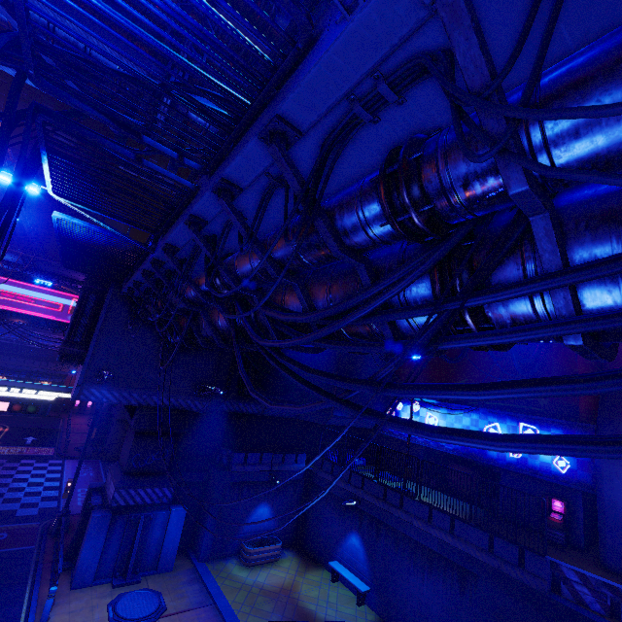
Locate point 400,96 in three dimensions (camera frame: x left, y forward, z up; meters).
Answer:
(-0.83, 2.86, 1.97)

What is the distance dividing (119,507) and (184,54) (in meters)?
17.4

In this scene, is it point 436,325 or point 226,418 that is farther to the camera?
point 226,418

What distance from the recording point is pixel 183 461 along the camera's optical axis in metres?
17.4

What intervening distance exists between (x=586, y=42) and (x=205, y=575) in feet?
66.7

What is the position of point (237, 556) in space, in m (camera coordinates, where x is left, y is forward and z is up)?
(3.96, 16.80, -13.25)

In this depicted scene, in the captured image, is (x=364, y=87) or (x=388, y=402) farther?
(x=388, y=402)

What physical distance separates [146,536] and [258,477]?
5.82 m

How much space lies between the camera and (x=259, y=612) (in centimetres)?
1302

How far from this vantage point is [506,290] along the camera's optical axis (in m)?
2.80

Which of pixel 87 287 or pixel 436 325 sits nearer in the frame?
pixel 436 325

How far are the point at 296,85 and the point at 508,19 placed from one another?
167cm

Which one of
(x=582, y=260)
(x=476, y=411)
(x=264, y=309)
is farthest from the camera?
(x=476, y=411)

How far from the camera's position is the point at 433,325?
3324 millimetres

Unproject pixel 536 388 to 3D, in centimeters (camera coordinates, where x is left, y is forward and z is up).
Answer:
(-166, 229, -57)

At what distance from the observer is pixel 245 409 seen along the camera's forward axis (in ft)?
64.2

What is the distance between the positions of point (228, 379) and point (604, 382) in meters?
18.2

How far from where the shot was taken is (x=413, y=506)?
14250 millimetres

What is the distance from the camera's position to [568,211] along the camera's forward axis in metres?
2.70

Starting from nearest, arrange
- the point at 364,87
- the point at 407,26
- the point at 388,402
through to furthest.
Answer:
the point at 407,26 < the point at 364,87 < the point at 388,402

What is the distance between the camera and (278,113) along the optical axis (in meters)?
3.21

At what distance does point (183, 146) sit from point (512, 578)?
55.2 ft

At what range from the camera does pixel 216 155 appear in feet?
14.5
